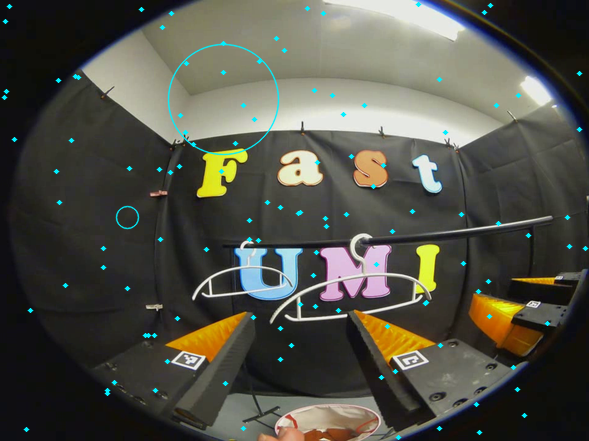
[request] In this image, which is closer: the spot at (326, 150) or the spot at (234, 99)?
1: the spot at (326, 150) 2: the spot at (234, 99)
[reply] 1
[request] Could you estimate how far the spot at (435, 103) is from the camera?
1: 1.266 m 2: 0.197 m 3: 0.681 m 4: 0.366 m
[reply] 1
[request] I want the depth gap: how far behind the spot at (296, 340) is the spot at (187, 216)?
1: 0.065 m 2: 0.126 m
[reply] 2
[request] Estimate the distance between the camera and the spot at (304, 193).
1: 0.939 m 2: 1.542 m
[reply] 1
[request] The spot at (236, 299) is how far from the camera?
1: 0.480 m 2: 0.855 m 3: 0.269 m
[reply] 2
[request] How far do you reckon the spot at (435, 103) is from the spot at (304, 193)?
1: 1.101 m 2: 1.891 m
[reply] 2
